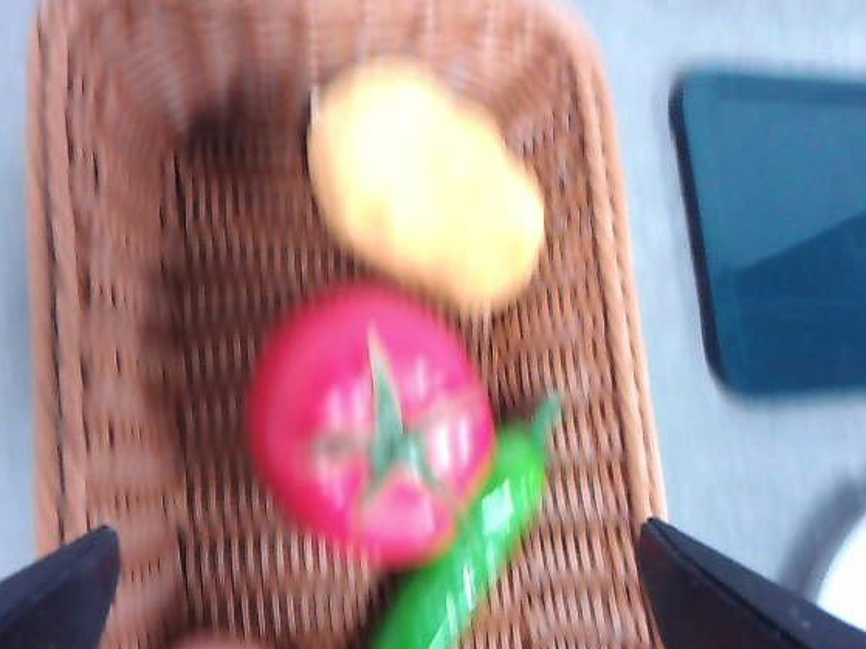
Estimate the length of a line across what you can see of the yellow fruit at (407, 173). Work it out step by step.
Physical span ≈ 9.8 cm
Endpoints: (311, 106), (535, 262)
Span in pixels = √((535 − 311)² + (262 − 106)²) = 273 px
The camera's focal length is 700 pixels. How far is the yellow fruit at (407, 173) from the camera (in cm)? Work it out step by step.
Depth = focal length × physical span / span in pixels = 700 × 9.8 / 273 = 25.1 cm
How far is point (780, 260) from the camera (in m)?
0.345
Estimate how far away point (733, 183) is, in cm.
34.7
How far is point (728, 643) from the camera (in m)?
0.095
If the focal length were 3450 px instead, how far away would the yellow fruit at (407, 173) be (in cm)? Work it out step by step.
Depth = focal length × physical span / span in pixels = 3450 × 9.8 / 273 = 123.8 cm
